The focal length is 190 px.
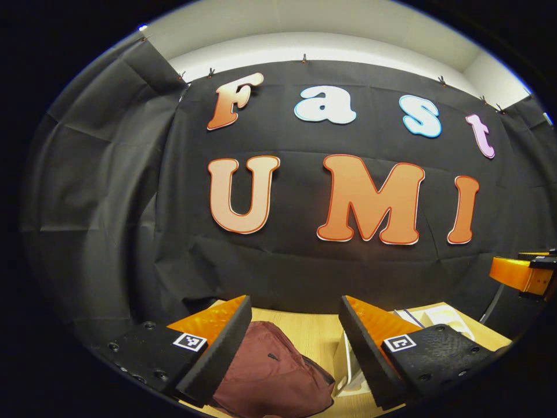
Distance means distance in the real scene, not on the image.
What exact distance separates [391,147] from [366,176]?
0.517ft

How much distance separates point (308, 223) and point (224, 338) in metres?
0.536

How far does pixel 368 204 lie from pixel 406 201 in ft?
0.449

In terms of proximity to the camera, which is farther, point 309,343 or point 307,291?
point 307,291

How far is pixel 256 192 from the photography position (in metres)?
0.612

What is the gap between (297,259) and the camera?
2.009 ft

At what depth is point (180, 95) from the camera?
716mm

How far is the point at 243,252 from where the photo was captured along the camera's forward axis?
0.652 metres

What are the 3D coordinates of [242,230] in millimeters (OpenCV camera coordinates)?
(-124, 82, 630)

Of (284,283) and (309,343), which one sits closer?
(309,343)

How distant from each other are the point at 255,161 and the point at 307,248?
37.9cm

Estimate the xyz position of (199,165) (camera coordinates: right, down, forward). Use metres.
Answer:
(-0.326, -0.202, 0.693)

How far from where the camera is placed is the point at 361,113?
54.2 cm

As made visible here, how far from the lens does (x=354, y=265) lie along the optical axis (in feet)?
1.906

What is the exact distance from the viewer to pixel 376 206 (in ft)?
1.744

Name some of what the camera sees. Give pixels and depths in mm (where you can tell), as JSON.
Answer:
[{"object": "white bookshelf", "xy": [348, 371]}, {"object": "wooden table", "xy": [313, 331], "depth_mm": 532}, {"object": "dark red schoolbag", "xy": [272, 377]}]

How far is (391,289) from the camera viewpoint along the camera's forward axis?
550 mm

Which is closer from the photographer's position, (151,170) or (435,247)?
(435,247)
